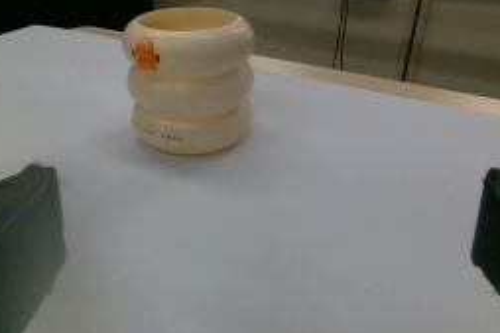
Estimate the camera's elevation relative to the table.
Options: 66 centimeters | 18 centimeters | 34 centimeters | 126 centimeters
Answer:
18 centimeters
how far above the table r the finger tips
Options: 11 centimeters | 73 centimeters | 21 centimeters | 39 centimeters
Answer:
11 centimeters
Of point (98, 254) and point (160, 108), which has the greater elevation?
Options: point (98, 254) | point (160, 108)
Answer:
point (160, 108)
